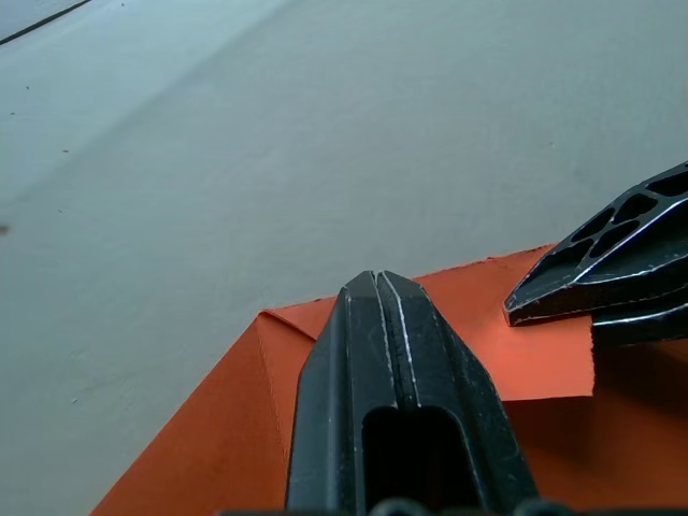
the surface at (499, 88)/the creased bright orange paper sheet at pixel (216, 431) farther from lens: surface at (499, 88)
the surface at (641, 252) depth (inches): 3.3
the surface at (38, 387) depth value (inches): 3.5
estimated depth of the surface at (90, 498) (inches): 3.0
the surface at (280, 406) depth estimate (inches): 3.6
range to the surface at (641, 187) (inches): 3.5
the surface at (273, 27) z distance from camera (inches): 6.7
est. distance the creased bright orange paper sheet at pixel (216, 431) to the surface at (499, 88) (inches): 5.6
